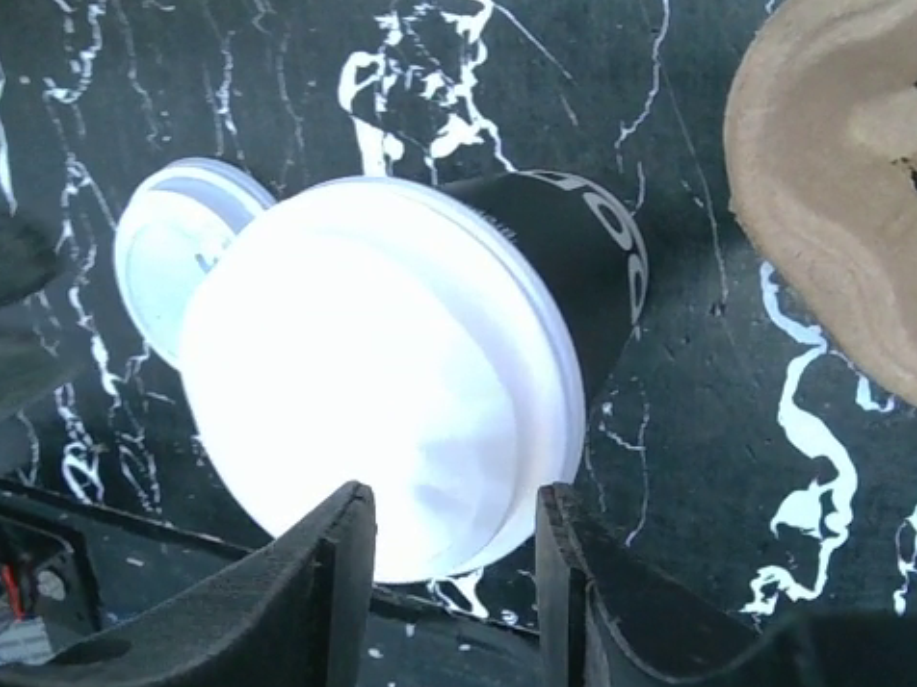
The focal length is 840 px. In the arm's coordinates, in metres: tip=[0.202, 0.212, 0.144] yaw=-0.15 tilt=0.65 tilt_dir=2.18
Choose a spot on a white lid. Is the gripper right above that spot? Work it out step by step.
White lid: at (380, 372)
Spot straight below the gripper: (486, 464)
Error right in the picture ≈ -0.022 m
Error up in the picture ≈ 0.016 m
Picture right, in the arm's axes = (cos(yaw), sin(yaw)) = (cos(-0.15), sin(-0.15)) = (0.989, -0.149)
Picture up, in the arm's axes = (-sin(yaw), cos(yaw)) = (0.149, 0.989)
Move = error right × picture right + error up × picture up = -0.022 × (0.989, -0.149) + 0.016 × (0.149, 0.989) = (-0.019, 0.019) m
New position = tip + move = (0.202, 0.212) + (-0.019, 0.019) = (0.183, 0.231) m
Distance to move = √((-0.019)² + 0.019²) = 0.027 m
Lined up (within 0.02 m)? 0.027 ≥ 0.02, so no
